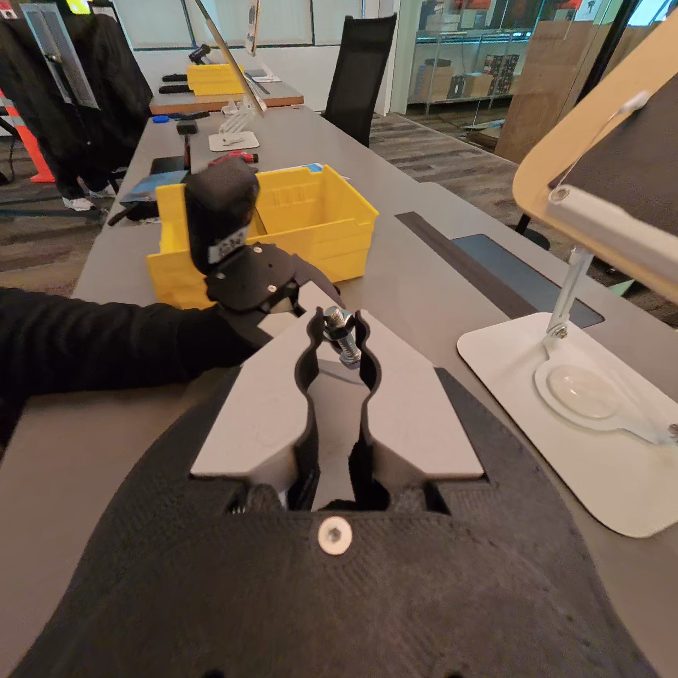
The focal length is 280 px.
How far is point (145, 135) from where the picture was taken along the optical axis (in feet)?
3.66

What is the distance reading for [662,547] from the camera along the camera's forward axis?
217mm

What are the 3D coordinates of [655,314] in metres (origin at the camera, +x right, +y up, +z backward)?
(1.550, 0.118, -1.391)

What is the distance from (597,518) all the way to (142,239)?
2.408 feet

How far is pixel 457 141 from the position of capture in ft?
11.30

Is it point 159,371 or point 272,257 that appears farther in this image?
point 159,371

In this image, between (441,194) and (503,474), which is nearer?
(503,474)

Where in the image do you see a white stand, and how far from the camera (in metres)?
(550, 422), 0.281 metres

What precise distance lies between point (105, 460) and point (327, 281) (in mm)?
262

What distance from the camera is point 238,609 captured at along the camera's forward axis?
0.04m

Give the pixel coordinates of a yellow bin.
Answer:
(315,220)

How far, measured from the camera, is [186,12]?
3.34 meters

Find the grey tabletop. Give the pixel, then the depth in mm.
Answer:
(422,293), 424 mm

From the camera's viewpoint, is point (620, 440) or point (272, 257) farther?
point (620, 440)

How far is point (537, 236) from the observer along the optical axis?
170.2 centimetres

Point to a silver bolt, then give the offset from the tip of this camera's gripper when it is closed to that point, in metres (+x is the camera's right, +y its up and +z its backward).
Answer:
(343, 339), offset (0.002, -0.015, 0.000)

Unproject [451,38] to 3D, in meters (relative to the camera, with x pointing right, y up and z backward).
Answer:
(1.554, 4.142, -3.918)

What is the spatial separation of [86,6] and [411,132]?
3.27 meters

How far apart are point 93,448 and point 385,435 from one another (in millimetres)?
325

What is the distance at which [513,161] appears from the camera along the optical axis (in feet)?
9.46

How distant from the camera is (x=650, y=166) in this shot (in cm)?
20.0
